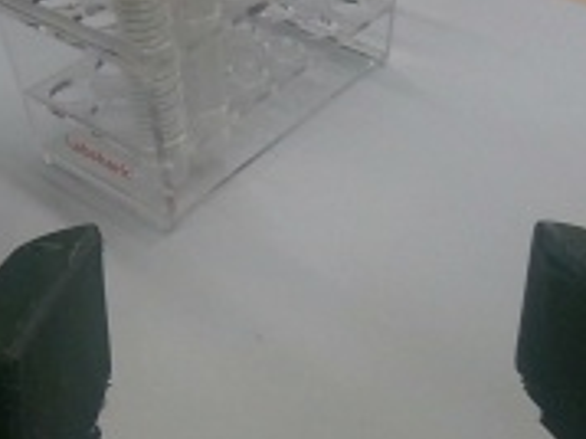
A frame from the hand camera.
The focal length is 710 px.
Which of these two is further from the camera: the surface at column 469, row 93, the surface at column 194, row 194? surface at column 469, row 93
Report the depth value at the surface at column 201, row 247. Measure in cm. 26.6
What's the z-distance of the surface at column 293, row 204 from the camera? Measure in cm. 28.3
Give an estimate of the distance between the surface at column 293, row 204 and the surface at column 201, row 247. Measure in cm. 4.1
If I'm looking through this camera, how far away is the surface at column 50, row 257? Measure in cm. 9.1
Measure the surface at column 50, row 257 to the surface at column 194, row 194, straight line. Measure in cm. 18.6
Depth estimate for the surface at column 50, row 126, please. Measure in cm. 28.5
For this image, is the surface at column 54, row 171 less than 60 cm away from the camera? yep
